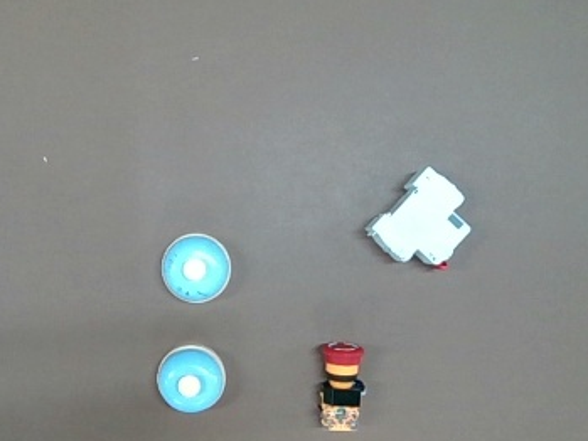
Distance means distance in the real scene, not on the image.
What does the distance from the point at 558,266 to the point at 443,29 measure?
0.243 metres

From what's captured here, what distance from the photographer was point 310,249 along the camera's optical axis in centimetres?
61.5

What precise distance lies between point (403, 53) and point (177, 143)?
8.73 inches

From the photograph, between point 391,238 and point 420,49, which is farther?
point 420,49

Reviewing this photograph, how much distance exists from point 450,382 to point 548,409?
97 mm

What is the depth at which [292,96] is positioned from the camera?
61.7 centimetres

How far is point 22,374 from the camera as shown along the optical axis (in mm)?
586

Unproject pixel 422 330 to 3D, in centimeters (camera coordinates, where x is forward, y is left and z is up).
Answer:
(62.2, -11.9, -10.5)

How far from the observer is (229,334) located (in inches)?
23.86

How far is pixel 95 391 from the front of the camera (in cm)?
59.3

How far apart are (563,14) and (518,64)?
0.060 meters

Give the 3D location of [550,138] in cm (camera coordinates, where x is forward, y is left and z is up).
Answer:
(63.6, -23.2, 7.3)

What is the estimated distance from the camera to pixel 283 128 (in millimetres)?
615

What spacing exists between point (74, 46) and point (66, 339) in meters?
0.273

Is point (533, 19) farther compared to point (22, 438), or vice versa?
point (533, 19)

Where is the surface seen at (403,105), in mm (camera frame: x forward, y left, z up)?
(625, -98, 104)

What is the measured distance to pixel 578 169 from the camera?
2.093 ft

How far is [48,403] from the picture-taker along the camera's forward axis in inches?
23.15

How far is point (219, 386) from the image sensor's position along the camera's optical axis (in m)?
0.586

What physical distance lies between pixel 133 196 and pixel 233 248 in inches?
4.12

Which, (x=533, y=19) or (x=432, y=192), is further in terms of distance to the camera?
(x=533, y=19)
